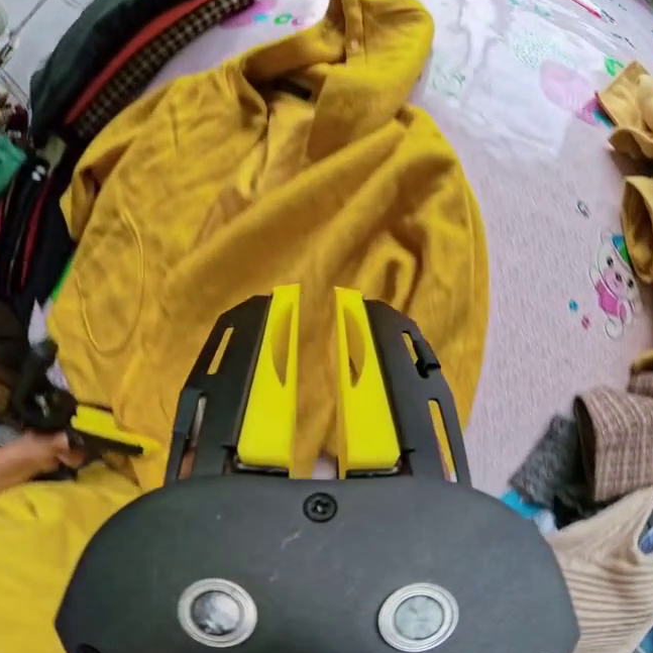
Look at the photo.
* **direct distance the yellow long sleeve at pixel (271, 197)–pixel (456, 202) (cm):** 22.4
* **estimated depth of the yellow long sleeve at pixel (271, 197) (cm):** 32.1
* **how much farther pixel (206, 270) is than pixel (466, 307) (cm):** 5.1
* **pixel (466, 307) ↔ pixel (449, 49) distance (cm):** 44.9
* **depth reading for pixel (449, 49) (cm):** 30.6
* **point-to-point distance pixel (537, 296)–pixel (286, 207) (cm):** 34.1
